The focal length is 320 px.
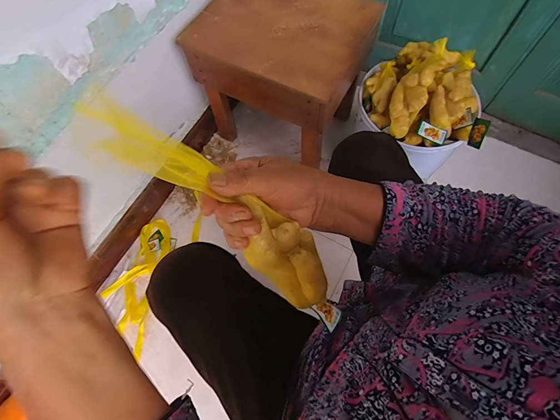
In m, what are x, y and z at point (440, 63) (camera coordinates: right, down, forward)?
(0.360, -0.329, 0.707)

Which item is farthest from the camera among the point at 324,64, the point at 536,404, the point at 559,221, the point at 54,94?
the point at 324,64

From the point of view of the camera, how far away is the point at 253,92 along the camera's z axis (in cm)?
79.1

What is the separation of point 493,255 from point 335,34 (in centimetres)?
65.4

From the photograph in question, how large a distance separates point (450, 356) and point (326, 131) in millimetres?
961

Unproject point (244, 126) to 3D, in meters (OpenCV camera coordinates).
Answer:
(-0.126, -0.298, 1.126)

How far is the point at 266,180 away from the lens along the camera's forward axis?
0.272 meters

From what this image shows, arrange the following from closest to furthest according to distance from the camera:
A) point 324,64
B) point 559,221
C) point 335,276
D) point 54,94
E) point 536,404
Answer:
point 536,404
point 559,221
point 54,94
point 324,64
point 335,276

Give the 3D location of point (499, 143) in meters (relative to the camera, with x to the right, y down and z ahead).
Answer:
(0.732, -0.223, 1.054)

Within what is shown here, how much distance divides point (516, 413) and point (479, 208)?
0.197 metres

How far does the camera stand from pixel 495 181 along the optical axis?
1136 mm

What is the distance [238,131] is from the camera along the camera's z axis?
112.2 cm

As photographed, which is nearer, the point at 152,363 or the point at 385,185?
the point at 385,185

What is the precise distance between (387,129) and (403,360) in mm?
599

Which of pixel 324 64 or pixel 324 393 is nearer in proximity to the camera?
pixel 324 393

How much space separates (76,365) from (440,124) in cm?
72.1

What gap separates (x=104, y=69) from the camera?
65.9 centimetres

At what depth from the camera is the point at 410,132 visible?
0.735 metres

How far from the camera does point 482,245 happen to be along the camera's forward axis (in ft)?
1.043

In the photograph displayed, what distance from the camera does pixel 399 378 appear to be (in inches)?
9.68

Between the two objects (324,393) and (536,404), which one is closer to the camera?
(536,404)

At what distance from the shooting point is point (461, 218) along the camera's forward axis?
0.317m

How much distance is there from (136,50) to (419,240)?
2.392 feet
